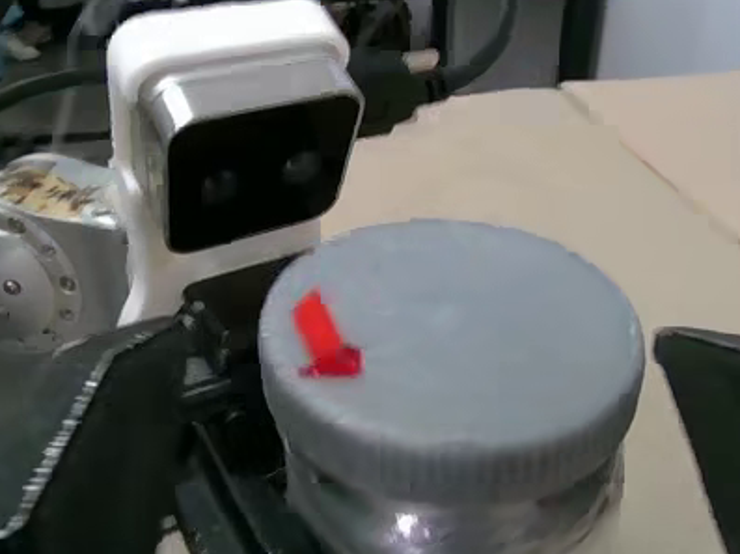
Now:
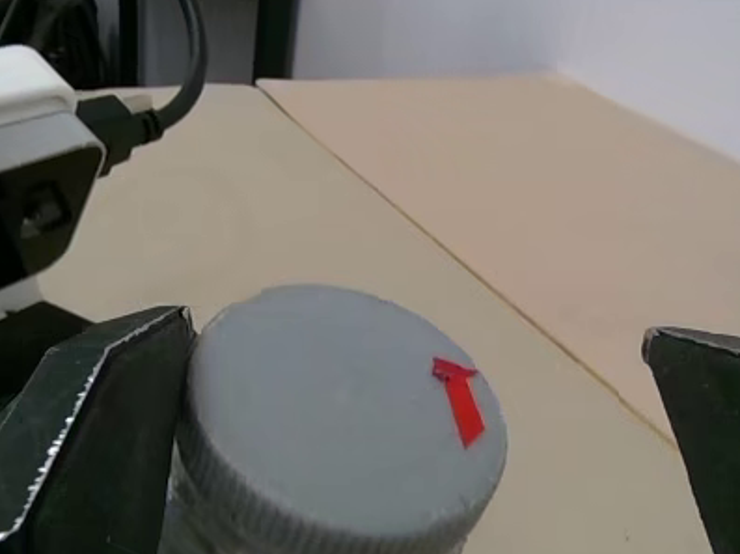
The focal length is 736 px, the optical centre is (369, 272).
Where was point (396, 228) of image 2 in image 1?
[695, 230]
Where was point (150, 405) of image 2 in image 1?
on the gripper
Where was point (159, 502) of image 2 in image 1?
on the gripper
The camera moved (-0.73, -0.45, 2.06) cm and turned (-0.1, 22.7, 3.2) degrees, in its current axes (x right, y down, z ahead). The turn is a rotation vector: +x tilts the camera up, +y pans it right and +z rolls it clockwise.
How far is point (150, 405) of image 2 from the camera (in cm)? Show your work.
In image 1: it moves with the camera, so can't triangulate
Depth by eye: about 8.6 cm
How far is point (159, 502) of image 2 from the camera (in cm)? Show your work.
In image 1: it moves with the camera, so can't triangulate
Depth by eye: about 8.8 cm
